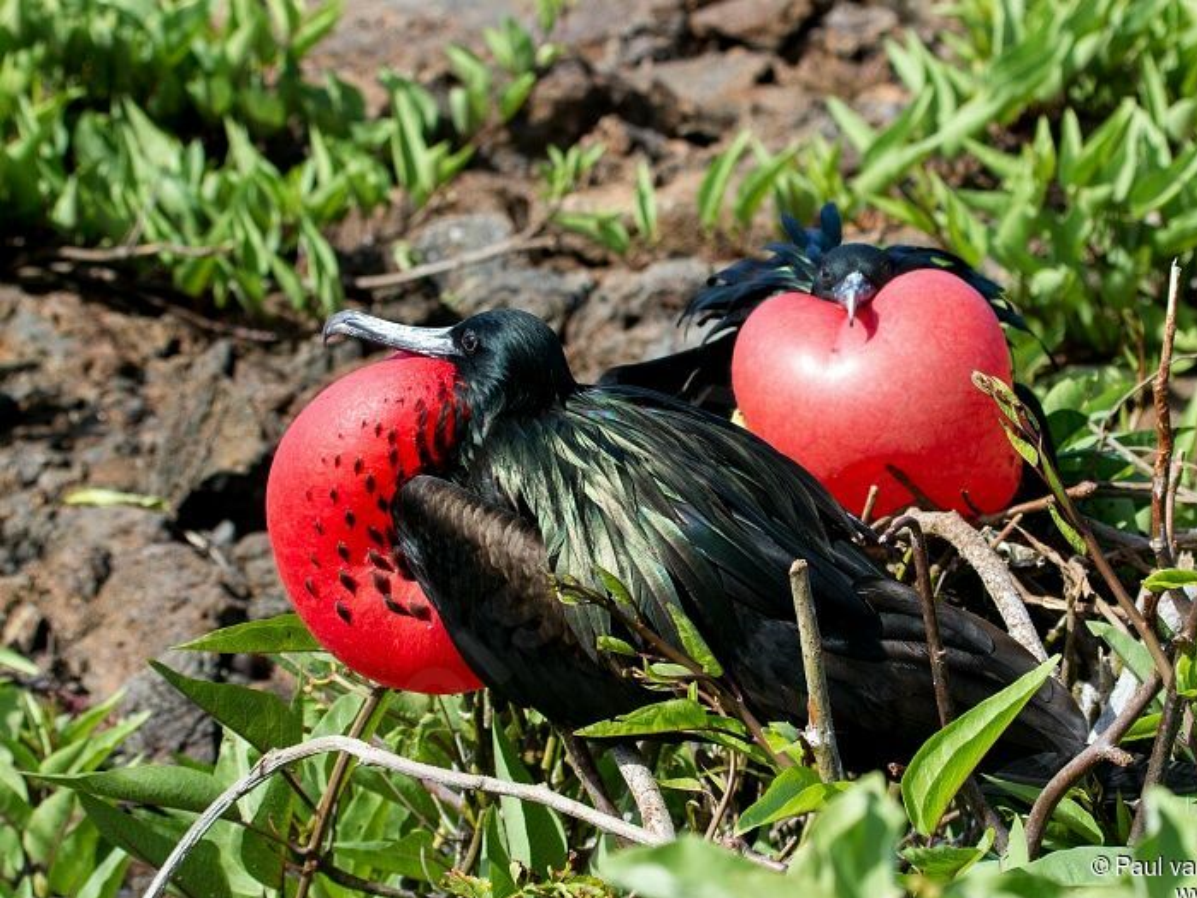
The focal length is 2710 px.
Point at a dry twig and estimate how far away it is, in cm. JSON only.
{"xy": [394, 767], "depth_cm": 192.6}
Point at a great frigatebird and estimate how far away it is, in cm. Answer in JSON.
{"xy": [664, 551], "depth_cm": 223.4}
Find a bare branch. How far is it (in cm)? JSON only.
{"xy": [1196, 623], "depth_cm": 184.1}
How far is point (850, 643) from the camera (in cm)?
219.9
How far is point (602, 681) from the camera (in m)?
2.202
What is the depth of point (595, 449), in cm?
230.2
